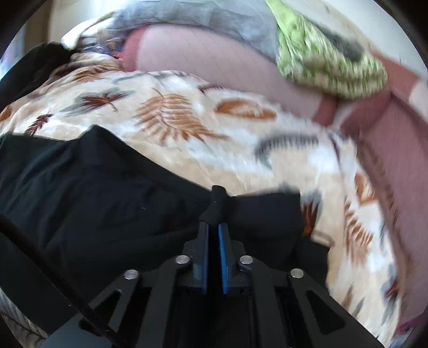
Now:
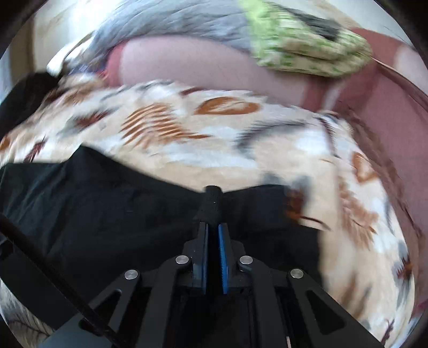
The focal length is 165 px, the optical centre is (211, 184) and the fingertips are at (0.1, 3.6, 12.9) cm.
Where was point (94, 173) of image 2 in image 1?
[106, 159]
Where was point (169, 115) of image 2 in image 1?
[186, 109]
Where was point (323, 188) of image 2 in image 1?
[331, 205]
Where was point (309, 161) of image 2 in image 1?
[320, 177]
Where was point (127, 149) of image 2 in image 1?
[142, 138]
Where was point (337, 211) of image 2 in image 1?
[342, 229]
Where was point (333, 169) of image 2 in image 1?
[341, 188]
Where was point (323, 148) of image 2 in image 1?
[333, 166]
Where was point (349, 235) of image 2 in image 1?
[348, 252]
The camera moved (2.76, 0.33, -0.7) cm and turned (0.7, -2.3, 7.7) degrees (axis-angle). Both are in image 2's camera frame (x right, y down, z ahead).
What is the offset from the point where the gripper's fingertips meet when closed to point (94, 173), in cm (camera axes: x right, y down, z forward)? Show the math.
In image 1: (106, 159)
Lens distortion: too large to triangulate
Depth by eye ≈ 16.2 cm
Right of the camera ≈ -14.1 cm
Down from the camera ≈ -1.3 cm
Offset = (right, down, depth) - fingertips = (-14.1, -1.3, 16.2) - (0.1, 3.6, 12.9) = (-14.2, -4.9, 3.3) cm
Would closing now pinch that exact spot? no
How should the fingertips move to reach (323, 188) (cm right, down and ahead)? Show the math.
In image 1: (331, 205)
Lens distortion: too large to triangulate
Depth by eye ≈ 18.6 cm
Right of the camera ≈ 15.1 cm
Down from the camera ≈ 0.5 cm
Offset = (right, down, depth) - fingertips = (15.1, 0.5, 18.6) - (0.1, 3.6, 12.9) = (15.0, -3.1, 5.7) cm
Would closing now pinch that exact spot? no
